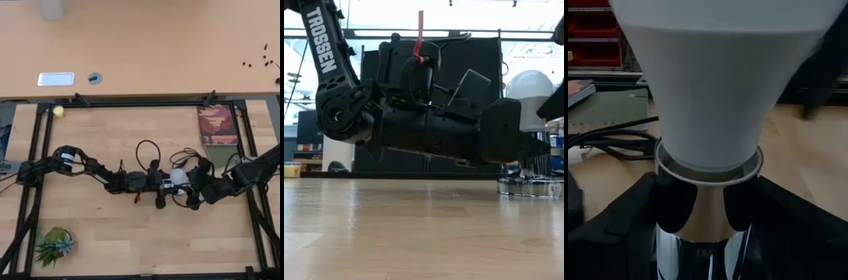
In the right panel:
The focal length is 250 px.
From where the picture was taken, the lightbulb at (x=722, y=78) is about 2.2 inches away.
